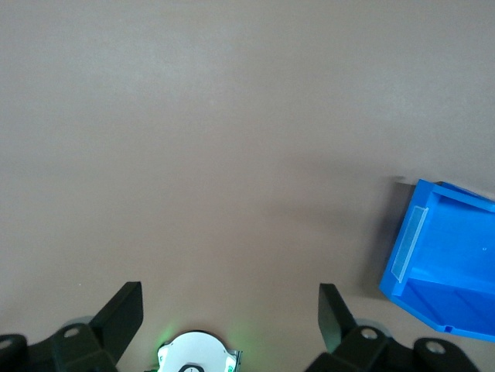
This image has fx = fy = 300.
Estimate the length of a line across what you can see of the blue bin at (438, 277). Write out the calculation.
Actual size ≈ 24.5 cm
Edges: (432, 326), (480, 196)
Size in pixels = √((480 - 432)² + (326 - 196)²) = 139 px
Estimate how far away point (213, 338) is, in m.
0.696
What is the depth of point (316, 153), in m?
0.587
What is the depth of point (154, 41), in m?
0.546
